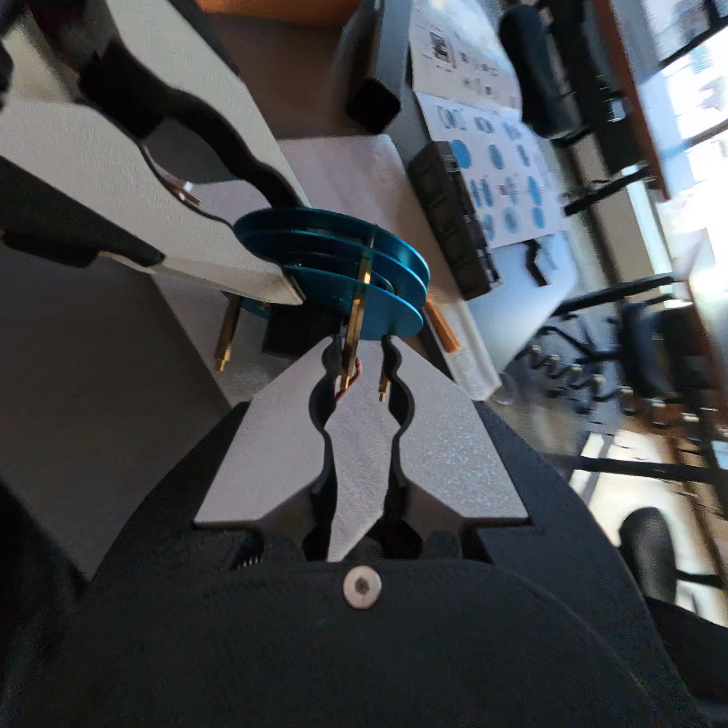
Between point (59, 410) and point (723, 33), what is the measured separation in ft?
12.234

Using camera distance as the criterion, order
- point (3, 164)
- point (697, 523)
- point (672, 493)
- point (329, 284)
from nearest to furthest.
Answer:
point (3, 164), point (329, 284), point (672, 493), point (697, 523)

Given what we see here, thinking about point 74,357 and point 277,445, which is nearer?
point 277,445

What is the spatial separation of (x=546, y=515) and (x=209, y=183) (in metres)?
0.271

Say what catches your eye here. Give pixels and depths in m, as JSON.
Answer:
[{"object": "blue disc assembly", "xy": [350, 282], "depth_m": 0.143}]

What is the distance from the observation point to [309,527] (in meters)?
0.074

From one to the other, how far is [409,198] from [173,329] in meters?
0.277

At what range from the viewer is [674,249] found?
263.6cm

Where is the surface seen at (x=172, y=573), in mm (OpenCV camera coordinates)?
(-33, 37, 56)

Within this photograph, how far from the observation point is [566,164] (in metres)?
2.592

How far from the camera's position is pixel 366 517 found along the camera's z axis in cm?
25.5

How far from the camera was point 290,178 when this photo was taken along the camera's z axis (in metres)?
0.137

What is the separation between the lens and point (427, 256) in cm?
35.1

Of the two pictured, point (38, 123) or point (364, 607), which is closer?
point (364, 607)

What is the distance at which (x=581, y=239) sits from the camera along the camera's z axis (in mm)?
2560

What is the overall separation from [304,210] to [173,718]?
152 mm

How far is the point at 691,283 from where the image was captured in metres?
0.977

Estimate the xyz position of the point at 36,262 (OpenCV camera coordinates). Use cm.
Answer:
(-17.3, -5.4, 17.1)
